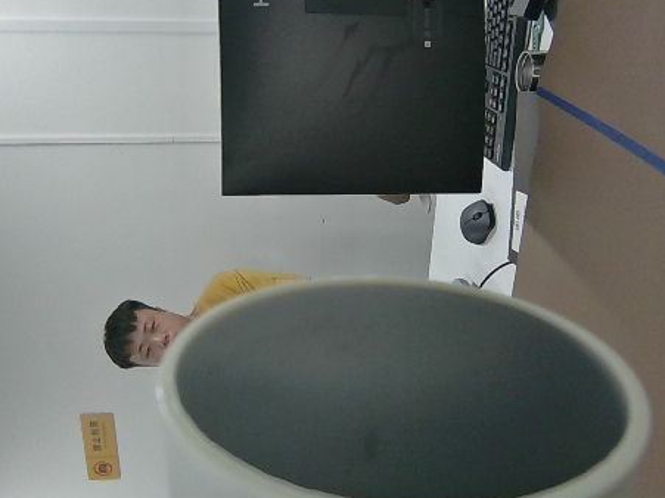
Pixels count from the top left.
* **nearest to cam (pixel (70, 75)|the monitor at (350, 34)):** monitor at (350, 34)
* **farther from viewpoint pixel (575, 180) vs pixel (525, 448):** pixel (575, 180)
* **closer to viewer pixel (609, 314) vs pixel (151, 220):** pixel (609, 314)
* **depth of pixel (356, 283) (centimeters):** 15.4
* **pixel (525, 448) distance from the monitor at (350, 34) (centimeters):** 70.1
